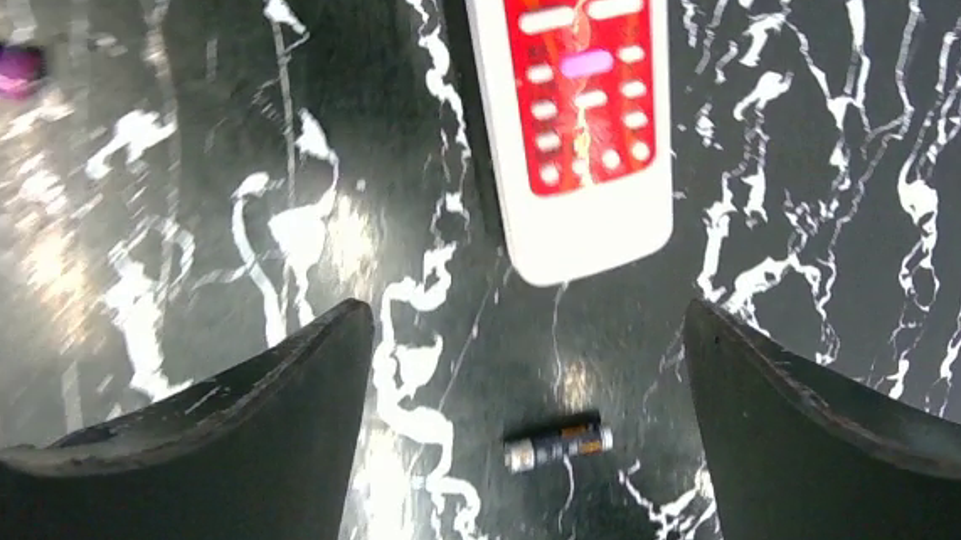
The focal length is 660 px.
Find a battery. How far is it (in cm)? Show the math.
Pixel: (586, 438)
Edges: (506, 458), (610, 432)
Span in the image = √((610 − 506)² + (458 − 432)²) = 107 px
Physical span ≈ 4.3 cm
Distance = focal length × physical span ÷ span in the image = 660 × 4.3 ÷ 107 = 26.5 cm
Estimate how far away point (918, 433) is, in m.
0.074
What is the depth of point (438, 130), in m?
0.191
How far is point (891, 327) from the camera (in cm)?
31.0
